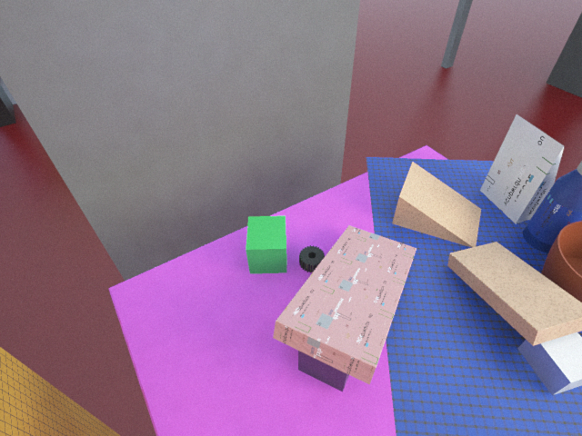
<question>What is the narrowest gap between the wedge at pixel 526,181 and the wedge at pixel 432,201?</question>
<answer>25 mm</answer>
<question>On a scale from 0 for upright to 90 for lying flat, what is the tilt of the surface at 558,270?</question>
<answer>7 degrees</answer>
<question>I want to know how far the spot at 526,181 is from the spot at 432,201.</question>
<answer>117 mm</answer>
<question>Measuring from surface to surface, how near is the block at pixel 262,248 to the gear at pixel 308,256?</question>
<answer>16 mm</answer>
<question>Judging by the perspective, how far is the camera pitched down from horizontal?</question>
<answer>46 degrees</answer>
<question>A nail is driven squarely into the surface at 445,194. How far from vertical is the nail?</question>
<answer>25 degrees</answer>
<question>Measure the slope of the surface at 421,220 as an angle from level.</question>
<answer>90 degrees</answer>
